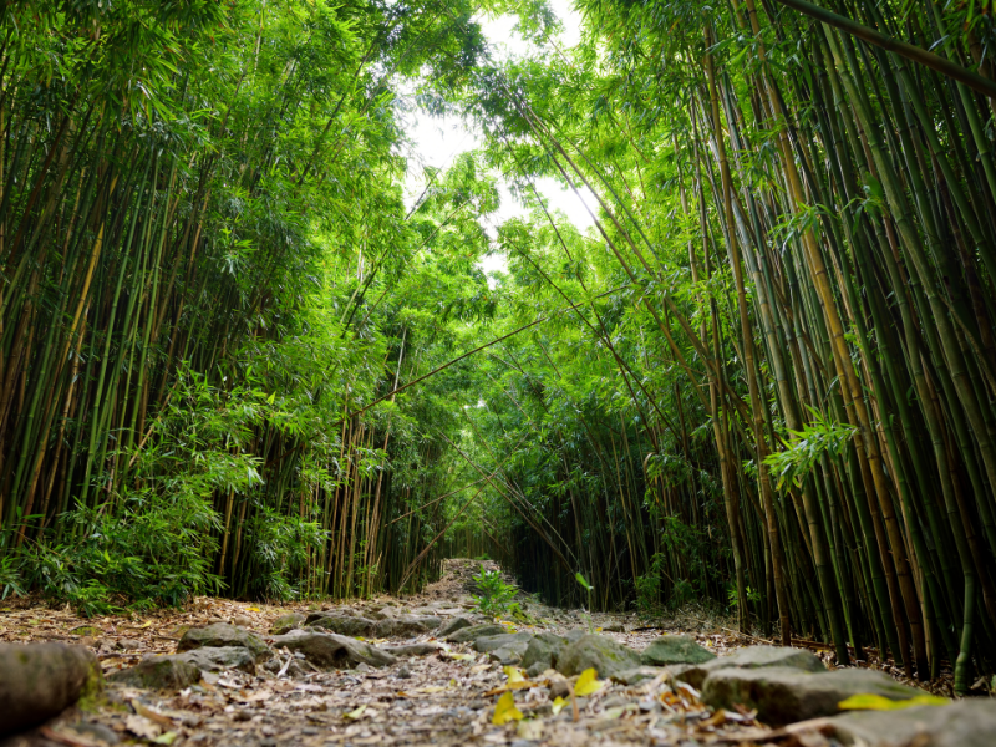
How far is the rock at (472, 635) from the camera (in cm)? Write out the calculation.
Opposite edges: (445, 640), (502, 626)
Physical span ≈ 27.1 cm
Span in pixels = sqrt((502 - 445)^2 + (640 - 626)^2) = 59 px
Focal length ≈ 610 px
Distance from the camera = focal length * physical span / span in pixels = 610 * 27.1 / 59 = 280.2 cm
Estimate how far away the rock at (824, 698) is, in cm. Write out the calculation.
Opposite edges: (701, 692), (926, 692)
Physical span ≈ 38.1 cm
Span in pixels = 926 - 701 = 225 px
Distance from the camera = focal length * physical span / span in pixels = 610 * 38.1 / 225 = 103.3 cm
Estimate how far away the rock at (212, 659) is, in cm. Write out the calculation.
Opposite edges: (178, 655), (255, 660)
Physical span ≈ 24.0 cm
Span in pixels = sqrt((255 - 178)^2 + (660 - 655)^2) = 77 px
Distance from the camera = focal length * physical span / span in pixels = 610 * 24.0 / 77 = 190.1 cm
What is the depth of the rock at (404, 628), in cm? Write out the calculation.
Opposite edges: (375, 627), (439, 624)
Physical span ≈ 34.2 cm
Span in pixels = sqrt((439 - 375)^2 + (627 - 624)^2) = 64 px
Distance from the camera = focal length * physical span / span in pixels = 610 * 34.2 / 64 = 326.0 cm
